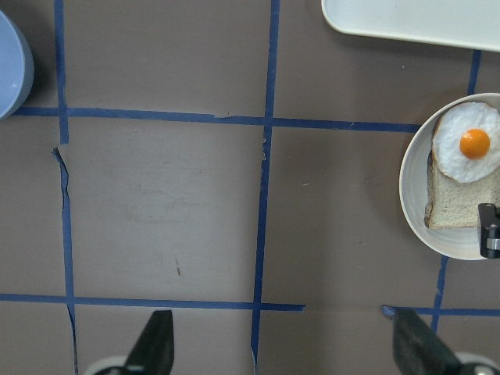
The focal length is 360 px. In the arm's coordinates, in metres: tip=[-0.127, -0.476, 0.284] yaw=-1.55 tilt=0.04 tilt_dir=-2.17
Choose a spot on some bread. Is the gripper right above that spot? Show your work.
Bread: at (454, 201)
Where the gripper would land: (255, 202)
Offset right in the picture ≈ 0.239 m
Offset up in the picture ≈ -0.001 m
Picture right, in the arm's axes = (cos(yaw), sin(yaw)) = (cos(-1.55), sin(-1.55)) = (0.021, -1.000)
Picture up, in the arm's axes = (-sin(yaw), cos(yaw)) = (1.000, 0.021)
Move = offset right · picture right + offset up · picture up = 0.239 · (0.021, -1.000) + (-0.001) · (1.000, 0.021) = (0.004, -0.239) m
New position = tip + move = (-0.127, -0.476) + (0.004, -0.239) = (-0.123, -0.715) m
Length of the move = √(0.004² + (-0.239)²) = 0.239 m
Lined up (within 0.02 m)? 0.239 ≥ 0.02, so no
